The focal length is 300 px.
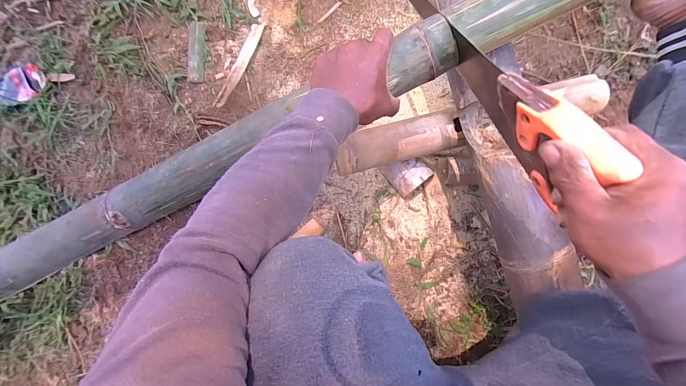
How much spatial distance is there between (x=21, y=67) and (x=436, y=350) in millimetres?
1156

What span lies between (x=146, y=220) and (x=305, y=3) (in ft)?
1.850

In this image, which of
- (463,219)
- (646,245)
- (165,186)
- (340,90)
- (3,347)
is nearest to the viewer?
(646,245)

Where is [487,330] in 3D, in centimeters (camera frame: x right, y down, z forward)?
(26.8, 25.3, 54.9)

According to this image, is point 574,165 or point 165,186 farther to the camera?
point 165,186

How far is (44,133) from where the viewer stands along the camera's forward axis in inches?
27.90

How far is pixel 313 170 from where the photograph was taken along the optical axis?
301 mm

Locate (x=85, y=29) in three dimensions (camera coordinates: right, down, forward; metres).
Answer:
(-0.619, -0.394, 0.717)

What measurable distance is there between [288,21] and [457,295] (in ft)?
2.244

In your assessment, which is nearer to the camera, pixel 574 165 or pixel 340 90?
pixel 574 165

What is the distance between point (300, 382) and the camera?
0.193 meters

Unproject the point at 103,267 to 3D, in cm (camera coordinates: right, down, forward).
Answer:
(-54.5, 17.0, 67.8)

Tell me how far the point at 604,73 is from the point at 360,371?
2.340 feet

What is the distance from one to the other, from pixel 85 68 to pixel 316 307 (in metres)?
0.873

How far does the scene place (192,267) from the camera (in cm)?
21.3

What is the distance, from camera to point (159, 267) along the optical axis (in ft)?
0.687

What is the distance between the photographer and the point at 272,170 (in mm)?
278

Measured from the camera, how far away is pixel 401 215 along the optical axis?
0.595m

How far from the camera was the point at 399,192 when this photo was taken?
0.577 metres

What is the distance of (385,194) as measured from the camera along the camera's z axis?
0.603 metres

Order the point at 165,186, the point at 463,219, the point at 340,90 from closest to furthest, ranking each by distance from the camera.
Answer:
the point at 340,90, the point at 165,186, the point at 463,219

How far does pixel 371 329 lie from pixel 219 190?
0.171 m

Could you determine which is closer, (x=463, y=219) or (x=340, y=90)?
(x=340, y=90)
